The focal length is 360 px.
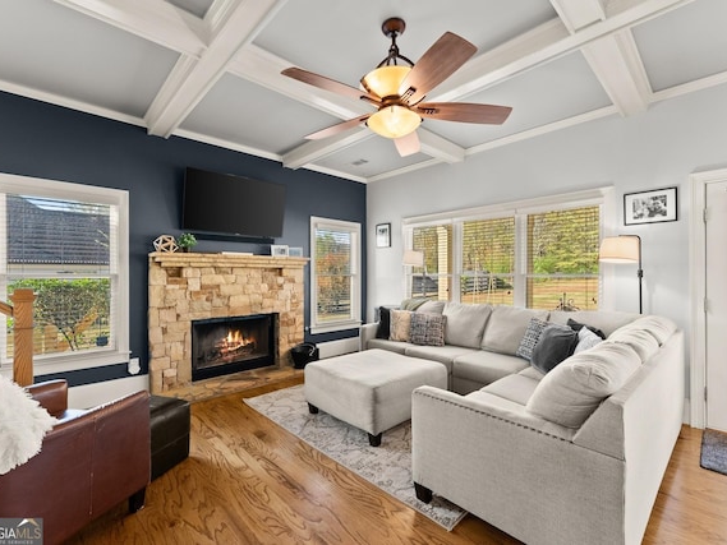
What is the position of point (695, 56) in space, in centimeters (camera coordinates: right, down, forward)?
(237, -154, 253)

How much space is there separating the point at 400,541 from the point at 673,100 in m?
3.88

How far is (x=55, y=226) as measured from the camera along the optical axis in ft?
10.7

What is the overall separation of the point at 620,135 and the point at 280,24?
309cm

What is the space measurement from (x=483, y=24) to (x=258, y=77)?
1.55m

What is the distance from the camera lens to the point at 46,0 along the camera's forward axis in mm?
2084

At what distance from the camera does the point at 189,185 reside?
393 cm

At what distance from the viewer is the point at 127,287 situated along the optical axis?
363 centimetres

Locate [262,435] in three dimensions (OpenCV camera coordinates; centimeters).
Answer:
(-78, 127, 283)

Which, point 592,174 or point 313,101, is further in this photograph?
point 592,174

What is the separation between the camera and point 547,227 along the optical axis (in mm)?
3845

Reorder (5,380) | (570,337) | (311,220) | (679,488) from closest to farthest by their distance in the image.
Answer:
(5,380), (679,488), (570,337), (311,220)

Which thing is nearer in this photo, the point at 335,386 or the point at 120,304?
the point at 335,386

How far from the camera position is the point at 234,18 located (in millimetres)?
2050

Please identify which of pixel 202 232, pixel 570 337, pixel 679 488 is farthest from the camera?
pixel 202 232

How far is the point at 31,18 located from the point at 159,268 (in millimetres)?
2115

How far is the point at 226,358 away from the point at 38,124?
2819mm

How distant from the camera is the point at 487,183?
4311 mm

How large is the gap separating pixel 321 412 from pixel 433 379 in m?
1.04

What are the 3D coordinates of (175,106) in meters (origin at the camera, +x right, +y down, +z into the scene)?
(-1.60, -1.42, 3.12)

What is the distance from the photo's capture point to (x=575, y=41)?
2154 mm

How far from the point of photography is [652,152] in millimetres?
3129

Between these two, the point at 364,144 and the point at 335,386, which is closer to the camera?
the point at 335,386
